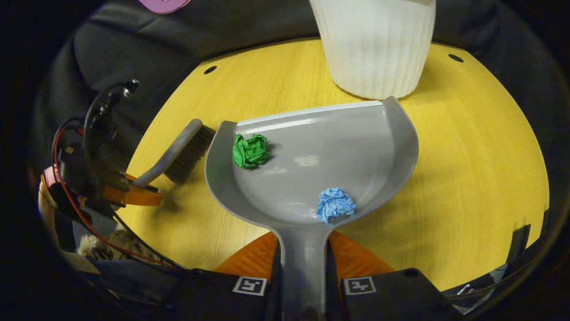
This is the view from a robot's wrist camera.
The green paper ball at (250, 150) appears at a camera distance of 0.19 metres.
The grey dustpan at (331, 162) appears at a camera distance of 0.17 metres.
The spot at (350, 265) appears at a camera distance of 0.08 metres.
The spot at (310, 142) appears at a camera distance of 0.19 metres.
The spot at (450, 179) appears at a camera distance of 0.13 metres.
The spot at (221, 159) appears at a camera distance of 0.18 metres.
